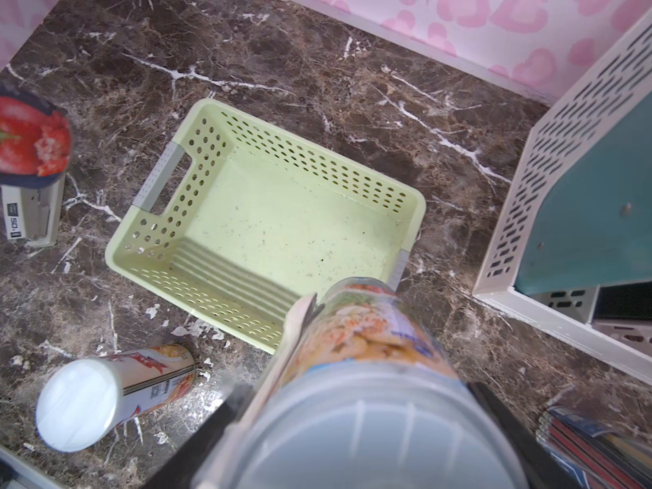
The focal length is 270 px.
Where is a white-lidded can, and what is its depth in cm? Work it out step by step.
Position in the image: (100, 391)
Edge pixels: (95, 357), (129, 419)
Size in the image = sqrt((129 - 95)^2 + (419 - 357)^2) = 71 px
Actual size: about 5.9 cm
Distance from the camera = focal length * actual size / size in the image = 270 * 5.9 / 71 = 22.4 cm
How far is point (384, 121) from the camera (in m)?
0.416
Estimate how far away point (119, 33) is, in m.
0.449
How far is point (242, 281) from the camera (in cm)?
36.6
